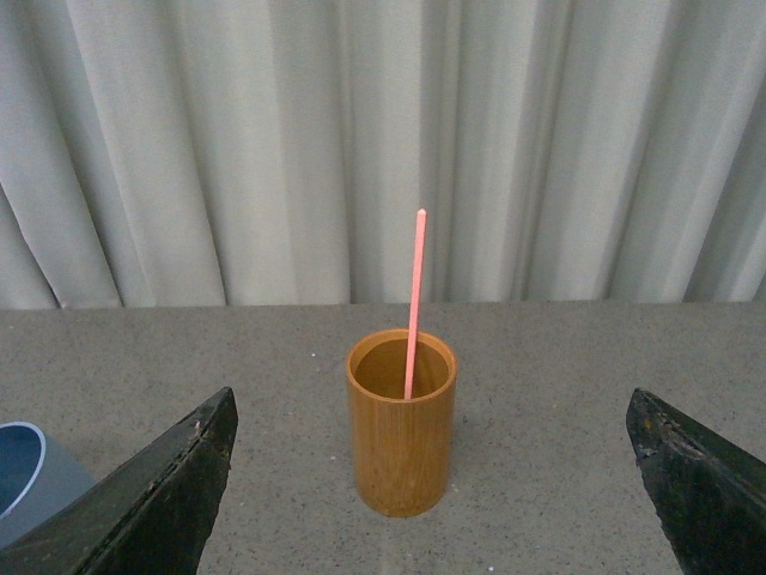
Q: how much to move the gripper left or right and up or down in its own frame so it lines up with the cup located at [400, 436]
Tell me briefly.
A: It's 0.3cm to the right and 17.7cm down.
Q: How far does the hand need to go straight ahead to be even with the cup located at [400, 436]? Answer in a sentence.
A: Depth-wise, along the approach, the cup located at [400, 436] lies in front of the fingers by 15.6cm.
